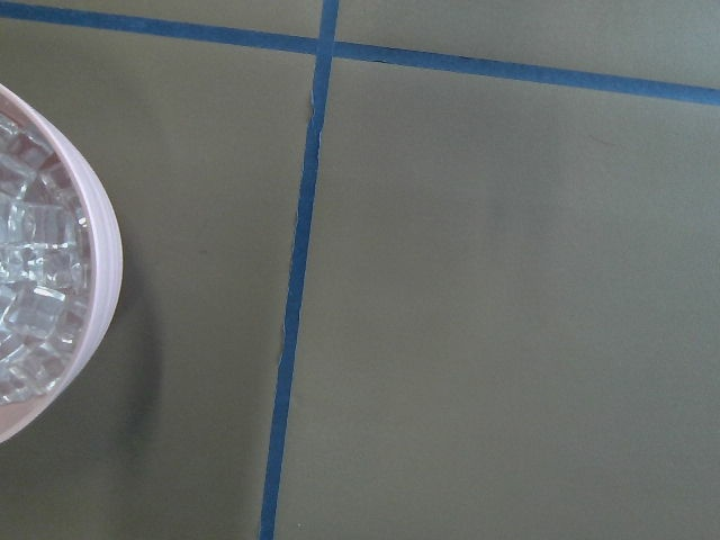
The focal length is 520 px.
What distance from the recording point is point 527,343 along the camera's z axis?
34.2 centimetres

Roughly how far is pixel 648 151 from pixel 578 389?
0.16 metres

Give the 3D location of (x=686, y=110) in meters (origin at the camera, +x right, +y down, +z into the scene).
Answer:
(0.209, -0.101, 0.333)

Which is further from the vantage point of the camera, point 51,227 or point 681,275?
point 681,275

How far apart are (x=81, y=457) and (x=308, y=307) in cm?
18.2

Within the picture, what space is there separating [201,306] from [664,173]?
1.024 ft

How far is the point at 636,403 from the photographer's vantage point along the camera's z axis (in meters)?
0.34

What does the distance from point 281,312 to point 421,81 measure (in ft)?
0.57

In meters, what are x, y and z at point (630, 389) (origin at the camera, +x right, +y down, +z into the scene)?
(0.178, 0.081, 0.344)

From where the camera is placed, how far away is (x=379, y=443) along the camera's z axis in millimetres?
346

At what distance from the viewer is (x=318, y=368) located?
0.34m

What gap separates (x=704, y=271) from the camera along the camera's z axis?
13.36 inches

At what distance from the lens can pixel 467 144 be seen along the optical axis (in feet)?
1.10

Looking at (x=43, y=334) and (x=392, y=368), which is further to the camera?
(x=392, y=368)

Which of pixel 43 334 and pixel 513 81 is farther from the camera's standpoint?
pixel 513 81

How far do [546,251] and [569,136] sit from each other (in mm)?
75

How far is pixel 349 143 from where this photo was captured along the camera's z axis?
335 mm

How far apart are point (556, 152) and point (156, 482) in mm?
341

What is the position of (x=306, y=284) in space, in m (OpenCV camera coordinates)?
(-0.036, 0.010, 0.340)

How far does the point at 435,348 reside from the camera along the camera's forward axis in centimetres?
34.2

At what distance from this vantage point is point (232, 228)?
33.8 cm
